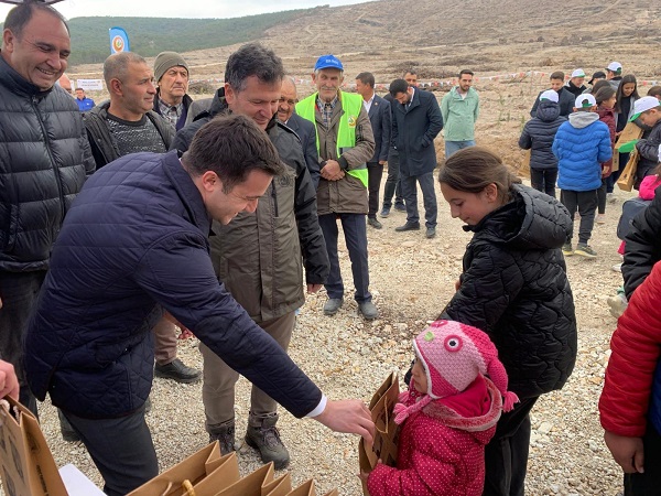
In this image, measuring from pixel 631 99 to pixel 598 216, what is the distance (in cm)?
214

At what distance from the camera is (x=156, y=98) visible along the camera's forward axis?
524 centimetres

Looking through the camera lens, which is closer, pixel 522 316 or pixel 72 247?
pixel 72 247

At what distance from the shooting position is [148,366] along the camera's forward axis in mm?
2033

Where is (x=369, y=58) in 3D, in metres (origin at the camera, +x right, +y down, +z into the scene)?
(2.70, -13.03, 39.69)

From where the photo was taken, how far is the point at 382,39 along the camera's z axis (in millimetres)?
61062

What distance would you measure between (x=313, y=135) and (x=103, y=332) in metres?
2.33

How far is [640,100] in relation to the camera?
22.0 ft

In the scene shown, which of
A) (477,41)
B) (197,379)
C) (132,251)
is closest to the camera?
(132,251)

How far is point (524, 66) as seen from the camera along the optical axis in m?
29.3

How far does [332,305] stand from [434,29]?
64.6 meters

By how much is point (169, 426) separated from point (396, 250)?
3881 mm

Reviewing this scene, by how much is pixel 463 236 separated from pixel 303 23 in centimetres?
7617

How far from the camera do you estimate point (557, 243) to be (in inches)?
84.2

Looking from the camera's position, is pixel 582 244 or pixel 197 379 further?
pixel 582 244

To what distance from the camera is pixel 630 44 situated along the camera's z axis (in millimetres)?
33375

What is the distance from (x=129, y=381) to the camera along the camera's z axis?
1950 millimetres

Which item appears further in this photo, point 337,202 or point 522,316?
point 337,202

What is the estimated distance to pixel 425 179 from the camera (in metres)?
7.47

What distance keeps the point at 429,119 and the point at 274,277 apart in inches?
202

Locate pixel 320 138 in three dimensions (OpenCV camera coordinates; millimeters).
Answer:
(-90, -946, 4965)

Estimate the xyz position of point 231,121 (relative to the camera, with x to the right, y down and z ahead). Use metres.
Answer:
(-0.32, -0.41, 1.88)

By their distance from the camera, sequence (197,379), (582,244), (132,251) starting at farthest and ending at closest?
(582,244), (197,379), (132,251)
